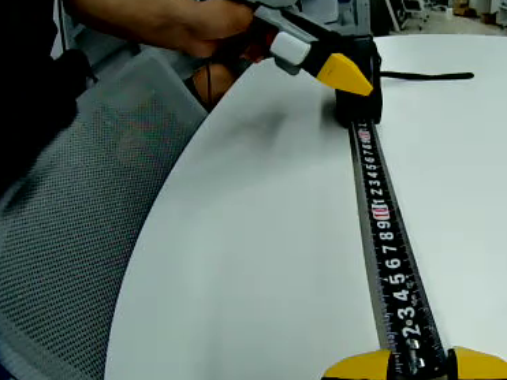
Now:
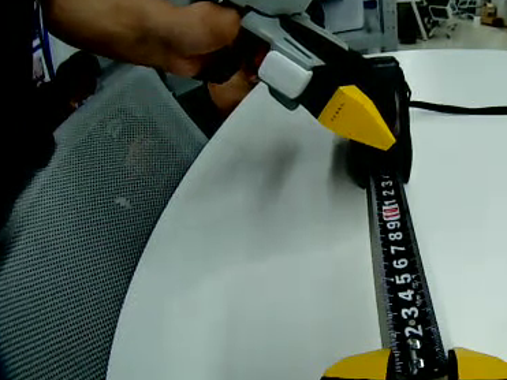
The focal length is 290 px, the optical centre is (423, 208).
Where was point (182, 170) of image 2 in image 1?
[187, 137]
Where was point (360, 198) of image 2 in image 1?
[344, 134]
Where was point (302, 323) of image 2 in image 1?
[302, 208]
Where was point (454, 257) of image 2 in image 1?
[415, 163]
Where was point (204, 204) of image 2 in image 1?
[215, 152]
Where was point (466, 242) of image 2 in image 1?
[425, 154]
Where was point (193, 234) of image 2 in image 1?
[207, 171]
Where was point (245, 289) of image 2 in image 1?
[256, 196]
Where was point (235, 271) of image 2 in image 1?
[247, 186]
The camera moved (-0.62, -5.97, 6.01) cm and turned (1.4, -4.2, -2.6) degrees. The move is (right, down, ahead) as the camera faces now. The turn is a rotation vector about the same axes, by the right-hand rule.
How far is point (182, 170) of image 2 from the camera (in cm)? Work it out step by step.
Match in image 1: (187, 137)
Lens distortion: too large to triangulate
Depth ~ 26.5 cm
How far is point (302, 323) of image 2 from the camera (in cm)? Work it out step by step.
Match in image 1: (302, 208)
Lens distortion: too large to triangulate
Depth ~ 13.6 cm
